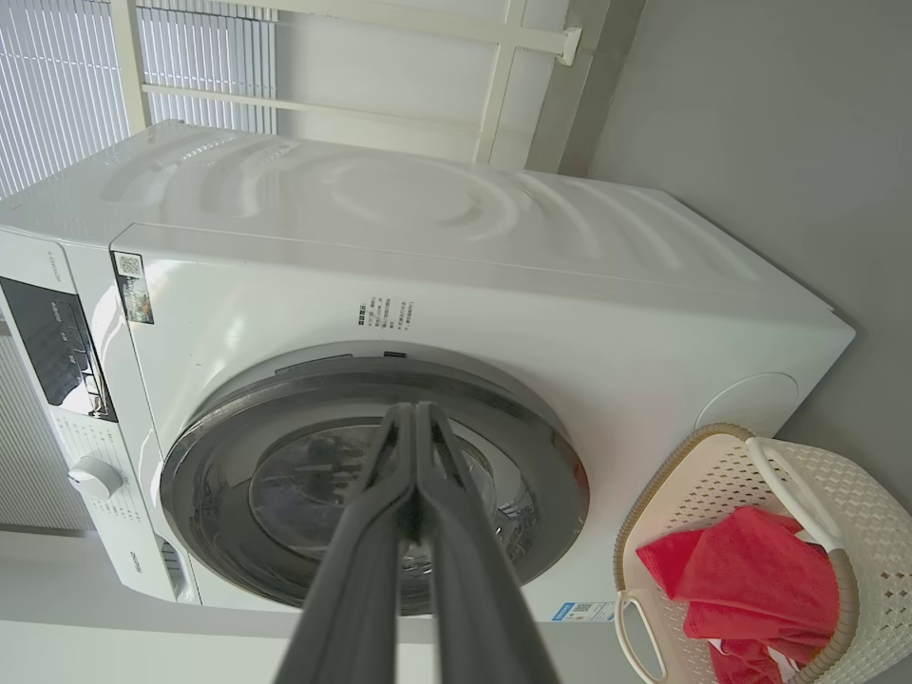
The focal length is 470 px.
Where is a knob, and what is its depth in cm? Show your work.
Position in the image: (94, 478)
Opposite edges: (78, 462), (111, 495)
Apparent size = sqrt((111 - 78)^2 + (495 - 462)^2) = 47 px
Real size: about 5.3 cm
Depth = focal length * real size / apparent size = 470 * 5.3 / 47 = 53.0 cm
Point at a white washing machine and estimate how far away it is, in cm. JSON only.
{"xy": [259, 286], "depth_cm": 38.4}
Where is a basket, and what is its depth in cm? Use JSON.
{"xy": [731, 468], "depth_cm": 47.7}
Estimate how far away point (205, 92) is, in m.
1.011
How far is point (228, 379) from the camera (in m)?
0.440
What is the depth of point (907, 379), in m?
0.375
